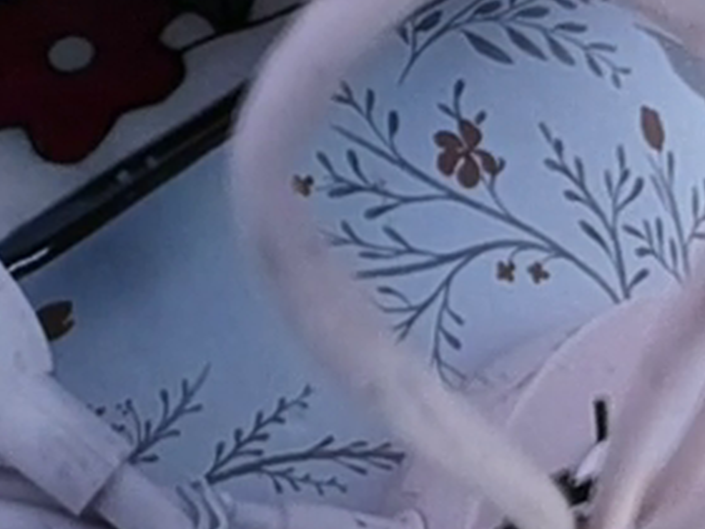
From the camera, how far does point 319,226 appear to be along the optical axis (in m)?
0.145

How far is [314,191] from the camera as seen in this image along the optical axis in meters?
0.146

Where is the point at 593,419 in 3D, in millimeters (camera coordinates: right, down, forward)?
(33, 21, 112)

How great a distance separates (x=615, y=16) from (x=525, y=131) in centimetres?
4.4

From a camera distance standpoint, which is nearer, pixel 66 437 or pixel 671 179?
pixel 66 437

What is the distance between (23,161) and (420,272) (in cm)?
6.9

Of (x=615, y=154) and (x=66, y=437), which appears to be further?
(x=615, y=154)

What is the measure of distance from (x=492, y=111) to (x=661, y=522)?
0.348 feet

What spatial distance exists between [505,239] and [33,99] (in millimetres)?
86

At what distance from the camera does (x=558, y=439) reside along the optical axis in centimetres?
10.9

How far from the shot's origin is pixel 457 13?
16.8 centimetres

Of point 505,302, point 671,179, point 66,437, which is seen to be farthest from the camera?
point 671,179

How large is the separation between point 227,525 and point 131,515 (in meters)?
0.012

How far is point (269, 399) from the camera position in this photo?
0.438 feet

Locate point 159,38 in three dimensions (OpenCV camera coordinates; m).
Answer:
(-0.030, -0.036, 0.131)

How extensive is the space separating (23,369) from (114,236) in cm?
4.5

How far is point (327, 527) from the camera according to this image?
10.7cm

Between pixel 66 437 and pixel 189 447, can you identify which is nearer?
pixel 66 437

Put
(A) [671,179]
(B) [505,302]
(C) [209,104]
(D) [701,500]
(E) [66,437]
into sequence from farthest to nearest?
(A) [671,179], (B) [505,302], (C) [209,104], (E) [66,437], (D) [701,500]

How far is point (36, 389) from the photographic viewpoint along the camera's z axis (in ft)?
0.301

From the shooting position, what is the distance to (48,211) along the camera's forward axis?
0.371ft

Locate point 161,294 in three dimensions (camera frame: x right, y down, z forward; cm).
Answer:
(-3.0, 0.5, 13.3)

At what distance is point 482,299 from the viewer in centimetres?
15.0
